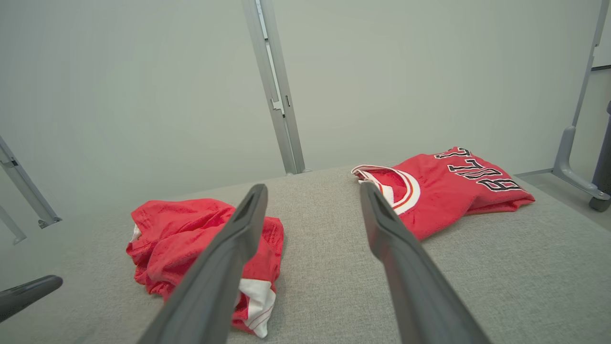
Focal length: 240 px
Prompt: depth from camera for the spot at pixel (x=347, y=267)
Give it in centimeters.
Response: 26.4 cm.

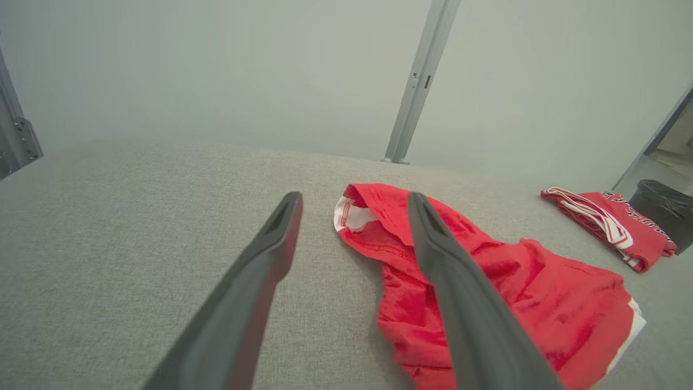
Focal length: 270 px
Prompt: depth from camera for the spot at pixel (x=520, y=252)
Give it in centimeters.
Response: 24.1 cm.

